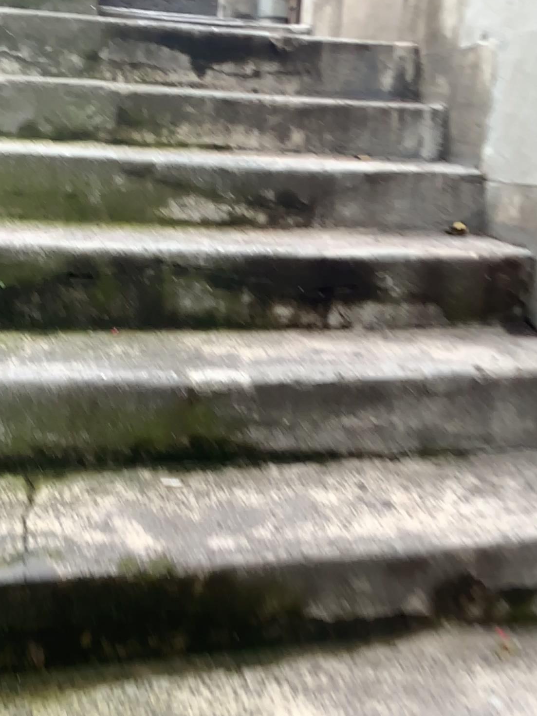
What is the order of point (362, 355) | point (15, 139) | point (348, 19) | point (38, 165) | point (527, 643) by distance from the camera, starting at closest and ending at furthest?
point (527, 643) < point (362, 355) < point (38, 165) < point (15, 139) < point (348, 19)

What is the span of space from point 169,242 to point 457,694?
103 centimetres

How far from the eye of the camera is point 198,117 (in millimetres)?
2072

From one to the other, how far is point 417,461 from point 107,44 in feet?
5.30

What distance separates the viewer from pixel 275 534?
1161mm

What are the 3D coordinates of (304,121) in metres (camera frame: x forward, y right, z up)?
(2.16, 0.10, 0.65)

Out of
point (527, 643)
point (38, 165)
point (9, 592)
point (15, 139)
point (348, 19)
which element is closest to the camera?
point (9, 592)

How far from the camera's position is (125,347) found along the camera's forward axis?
141 cm

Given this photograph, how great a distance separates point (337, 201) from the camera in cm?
192

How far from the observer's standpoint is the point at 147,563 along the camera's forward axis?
107 centimetres

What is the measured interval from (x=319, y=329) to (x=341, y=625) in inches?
25.3

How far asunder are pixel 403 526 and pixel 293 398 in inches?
11.8

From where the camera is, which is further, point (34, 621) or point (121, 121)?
point (121, 121)

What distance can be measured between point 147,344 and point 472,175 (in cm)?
102

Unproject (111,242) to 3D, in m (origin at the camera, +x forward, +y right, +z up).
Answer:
(1.60, -0.33, 0.24)

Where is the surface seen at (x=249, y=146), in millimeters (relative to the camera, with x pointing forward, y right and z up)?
(2071, -50, 561)

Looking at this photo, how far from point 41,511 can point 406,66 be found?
1.85 metres

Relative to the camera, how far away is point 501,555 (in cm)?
120

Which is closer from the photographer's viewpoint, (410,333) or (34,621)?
(34,621)

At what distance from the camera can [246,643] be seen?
114cm

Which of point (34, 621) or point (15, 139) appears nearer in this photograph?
point (34, 621)

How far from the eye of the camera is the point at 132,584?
1062 millimetres

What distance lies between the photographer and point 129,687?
1047 millimetres
